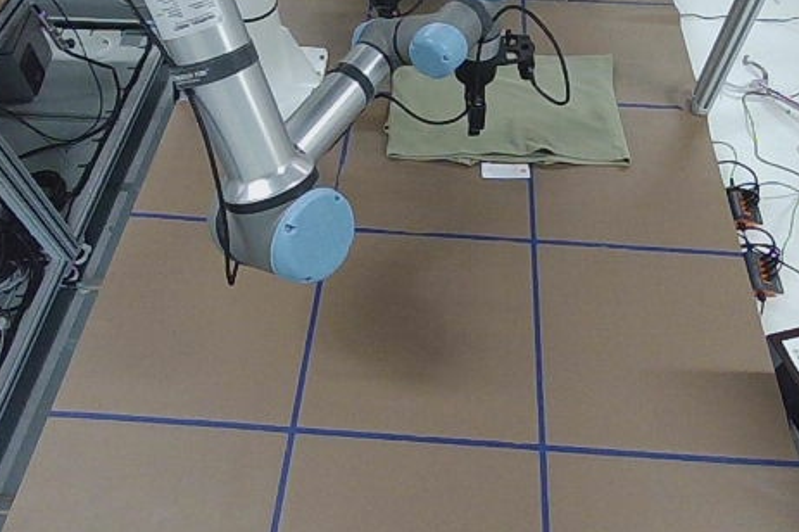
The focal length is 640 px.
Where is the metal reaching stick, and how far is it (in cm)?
(789, 106), 160.5 cm
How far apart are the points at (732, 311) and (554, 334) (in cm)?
32.9
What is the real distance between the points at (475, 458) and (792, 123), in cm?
120.3
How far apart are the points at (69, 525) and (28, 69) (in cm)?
212.5
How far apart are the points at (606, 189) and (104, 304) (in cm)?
99.3
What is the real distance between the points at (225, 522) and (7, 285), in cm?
145.9
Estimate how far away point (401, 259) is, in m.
1.207
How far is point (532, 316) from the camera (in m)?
1.142
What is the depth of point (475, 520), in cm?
94.2
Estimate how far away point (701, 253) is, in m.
1.219
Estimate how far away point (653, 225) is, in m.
1.262
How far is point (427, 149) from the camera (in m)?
1.360
